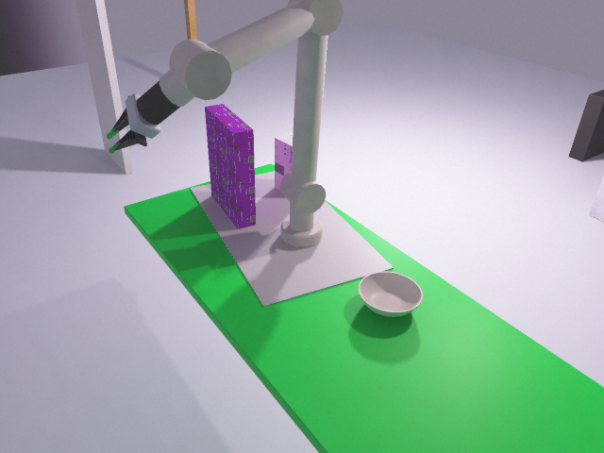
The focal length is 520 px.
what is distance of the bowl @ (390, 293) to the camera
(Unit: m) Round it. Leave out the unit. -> 1.2
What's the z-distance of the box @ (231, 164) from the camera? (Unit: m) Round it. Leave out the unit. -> 1.3
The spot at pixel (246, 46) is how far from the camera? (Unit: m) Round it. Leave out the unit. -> 0.9
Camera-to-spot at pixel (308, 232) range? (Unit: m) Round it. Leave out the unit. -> 1.3
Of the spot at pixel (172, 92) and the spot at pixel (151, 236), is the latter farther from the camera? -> Yes.
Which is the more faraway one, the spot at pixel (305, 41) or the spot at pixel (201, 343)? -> spot at pixel (201, 343)
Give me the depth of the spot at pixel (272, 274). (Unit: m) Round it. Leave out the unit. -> 1.2
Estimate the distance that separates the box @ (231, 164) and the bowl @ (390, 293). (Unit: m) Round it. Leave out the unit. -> 0.5
